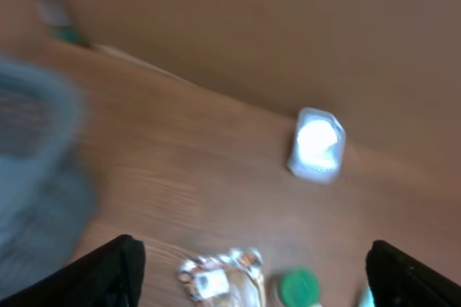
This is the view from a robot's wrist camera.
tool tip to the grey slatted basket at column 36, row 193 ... 26.0 cm
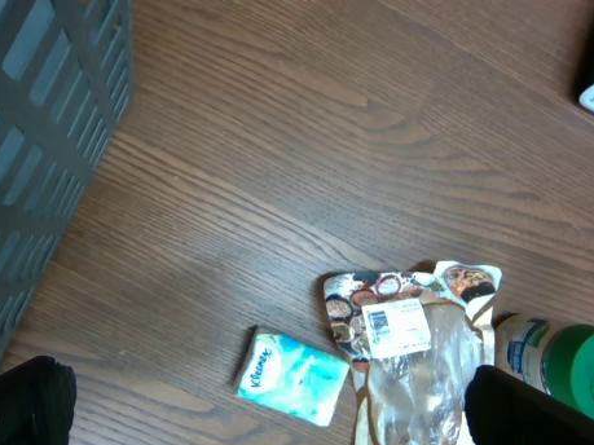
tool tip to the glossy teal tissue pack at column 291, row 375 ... 22.6 cm
